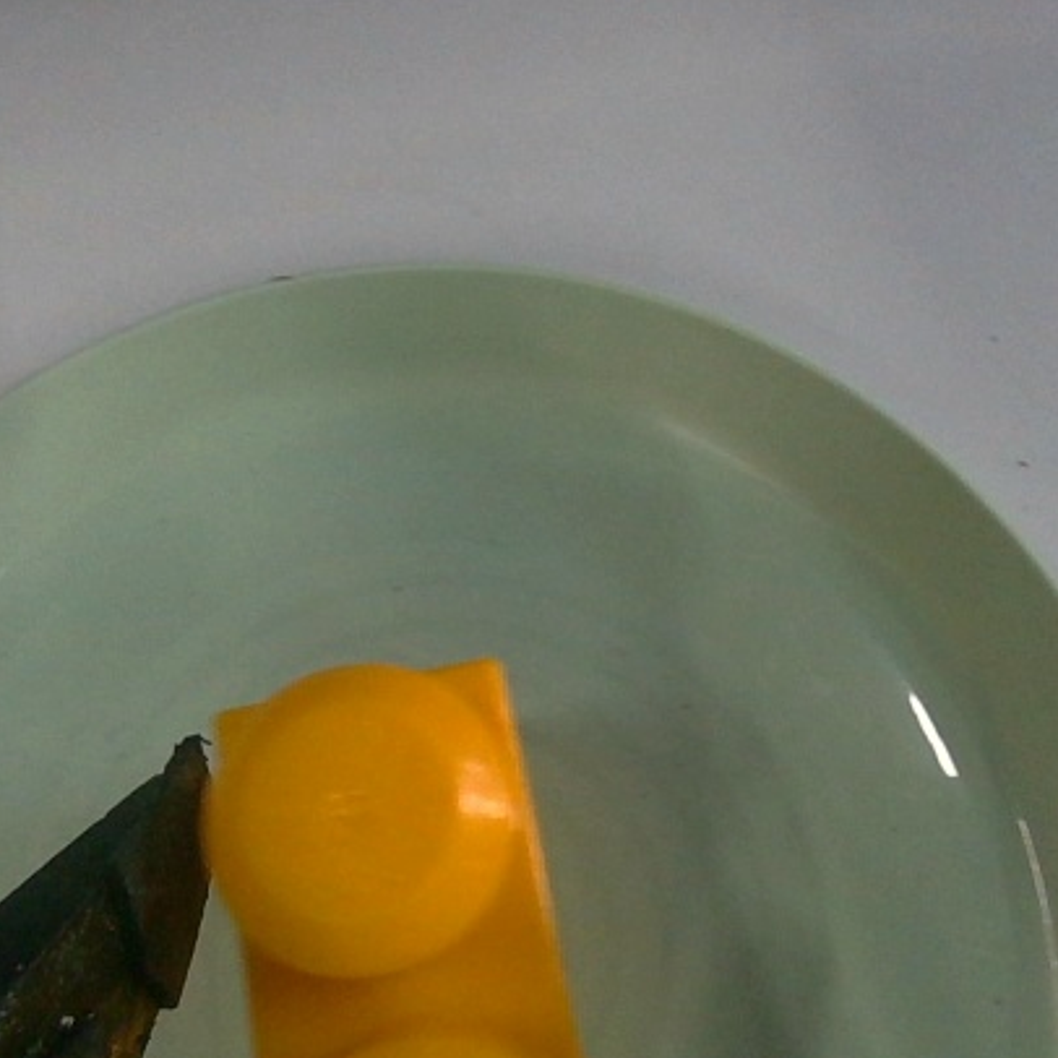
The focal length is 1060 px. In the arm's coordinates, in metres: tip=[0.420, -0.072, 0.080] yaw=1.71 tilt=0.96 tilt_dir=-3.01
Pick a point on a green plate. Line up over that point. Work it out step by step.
Green plate: at (814, 704)
Spot straight below the gripper: (610, 883)
Offset right in the picture ~ 0.030 m
Offset up in the picture ~ 0.024 m
Picture right, in the arm's axes = (cos(yaw), sin(yaw)) = (cos(1.71), sin(1.71)) = (-0.139, 0.990)
Picture up, in the arm's axes = (-sin(yaw), cos(yaw)) = (-0.990, -0.139)
Move = offset right * picture right + offset up * picture up = 0.030 * (-0.139, 0.990) + 0.024 * (-0.990, -0.139) = (-0.028, 0.026) m
New position = tip + move = (0.420, -0.072) + (-0.028, 0.026) = (0.392, -0.046) m
Distance to move = sqrt((-0.028)**2 + 0.026**2) = 0.038 m
Already lined up (within 0.02 m)? 0.038 >= 0.02, so no
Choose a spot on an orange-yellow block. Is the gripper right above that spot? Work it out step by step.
Orange-yellow block: at (368, 814)
Spot straight below the gripper: (610, 883)
Offset right in the picture ~ -0.022 m
Offset up in the picture ~ -0.002 m
Picture right, in the arm's axes = (cos(yaw), sin(yaw)) = (cos(1.71), sin(1.71)) = (-0.139, 0.990)
Picture up, in the arm's axes = (-sin(yaw), cos(yaw)) = (-0.990, -0.139)
Move = offset right * picture right + offset up * picture up = -0.022 * (-0.139, 0.990) + (-0.002) * (-0.990, -0.139) = (0.005, -0.022) m
New position = tip + move = (0.420, -0.072) + (0.005, -0.022) = (0.425, -0.094) m
Distance to move = sqrt(0.005**2 + (-0.022)**2) = 0.023 m
Lined up (within 0.02 m)? 0.023 >= 0.02, so no
